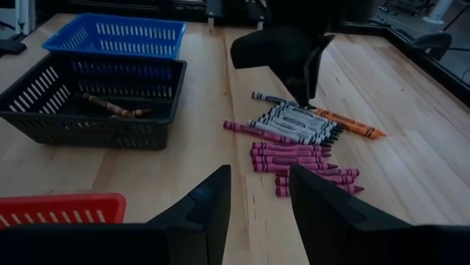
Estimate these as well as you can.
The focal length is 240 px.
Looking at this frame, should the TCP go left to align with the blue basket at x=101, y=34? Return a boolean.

true

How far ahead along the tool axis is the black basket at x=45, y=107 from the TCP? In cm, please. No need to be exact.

around 15 cm

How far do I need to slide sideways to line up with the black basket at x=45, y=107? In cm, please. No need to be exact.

22 cm left

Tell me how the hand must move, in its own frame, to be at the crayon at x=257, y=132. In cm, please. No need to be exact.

1 cm right, then 4 cm down, then 17 cm forward

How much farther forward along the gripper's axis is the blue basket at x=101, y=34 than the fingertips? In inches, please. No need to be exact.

around 12 in

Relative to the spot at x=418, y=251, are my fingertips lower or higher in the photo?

higher

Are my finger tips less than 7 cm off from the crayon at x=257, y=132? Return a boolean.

false

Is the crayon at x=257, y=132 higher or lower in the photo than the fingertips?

higher

